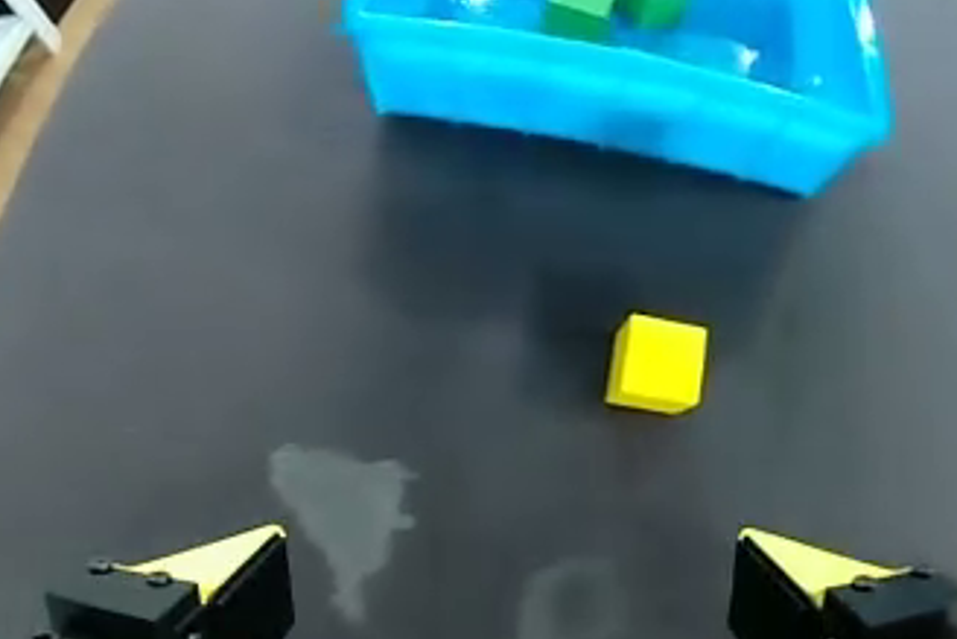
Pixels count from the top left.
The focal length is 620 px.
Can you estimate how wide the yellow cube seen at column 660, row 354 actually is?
3.4 centimetres.
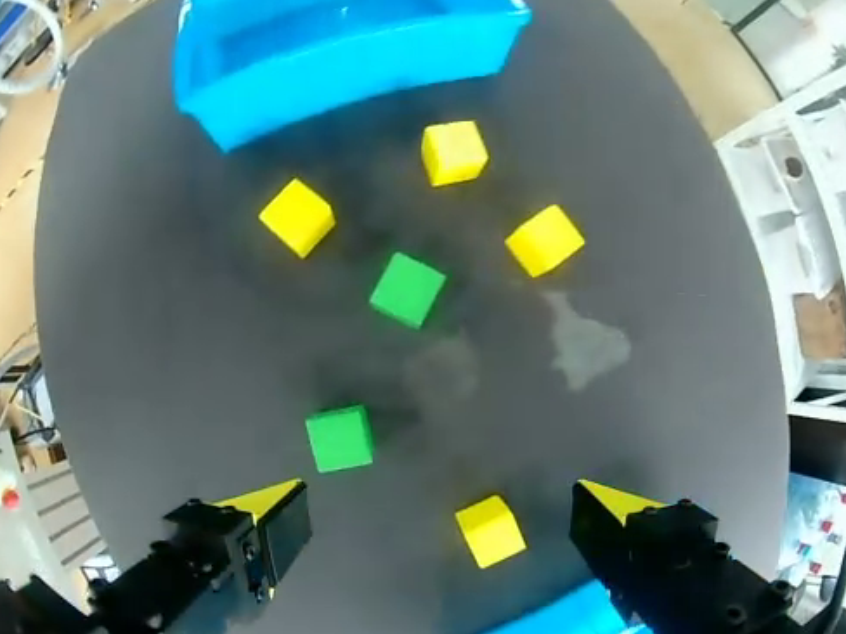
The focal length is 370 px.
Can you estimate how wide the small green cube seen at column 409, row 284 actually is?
2.9 centimetres.
